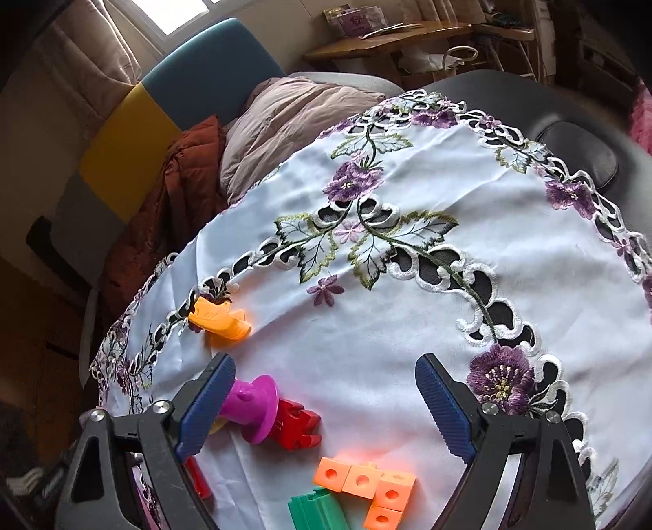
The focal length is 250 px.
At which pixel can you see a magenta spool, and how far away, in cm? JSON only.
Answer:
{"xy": [253, 403], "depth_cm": 15.6}

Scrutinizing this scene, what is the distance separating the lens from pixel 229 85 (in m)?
0.553

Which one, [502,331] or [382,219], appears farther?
[382,219]

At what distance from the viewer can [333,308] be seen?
7.68 inches

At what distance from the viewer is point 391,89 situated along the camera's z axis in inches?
14.12

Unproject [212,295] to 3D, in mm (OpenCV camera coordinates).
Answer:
(-127, 11, 263)

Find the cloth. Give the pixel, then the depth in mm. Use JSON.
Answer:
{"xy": [407, 309], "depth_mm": 169}

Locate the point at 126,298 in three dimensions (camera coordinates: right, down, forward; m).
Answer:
(-0.504, 0.033, 0.492)

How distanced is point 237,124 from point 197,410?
64.2 cm

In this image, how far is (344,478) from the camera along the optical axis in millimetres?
116

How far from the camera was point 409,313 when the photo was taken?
0.167m

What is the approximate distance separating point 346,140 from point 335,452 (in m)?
0.334

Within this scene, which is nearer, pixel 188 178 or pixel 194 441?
pixel 194 441

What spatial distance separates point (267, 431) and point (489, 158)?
308 millimetres

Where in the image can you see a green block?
(320,511)

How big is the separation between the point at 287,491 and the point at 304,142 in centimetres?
45.8

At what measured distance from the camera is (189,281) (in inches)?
11.56

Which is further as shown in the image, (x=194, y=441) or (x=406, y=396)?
(x=406, y=396)

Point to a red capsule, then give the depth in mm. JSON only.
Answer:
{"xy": [197, 477], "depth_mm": 162}

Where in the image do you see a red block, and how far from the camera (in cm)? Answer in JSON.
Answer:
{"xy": [295, 420], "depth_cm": 15.3}

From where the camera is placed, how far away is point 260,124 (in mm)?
405

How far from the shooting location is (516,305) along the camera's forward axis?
5.20 inches
